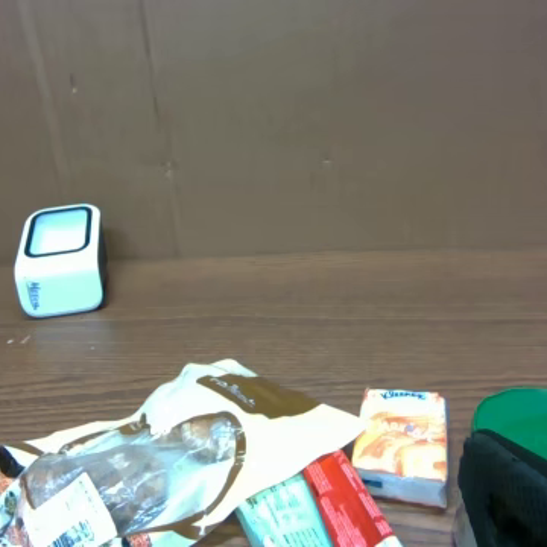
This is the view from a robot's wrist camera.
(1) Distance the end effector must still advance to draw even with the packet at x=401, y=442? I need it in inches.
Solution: 6.1 in
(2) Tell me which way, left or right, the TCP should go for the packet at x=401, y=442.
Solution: right
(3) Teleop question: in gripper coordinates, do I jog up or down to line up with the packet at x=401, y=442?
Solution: down
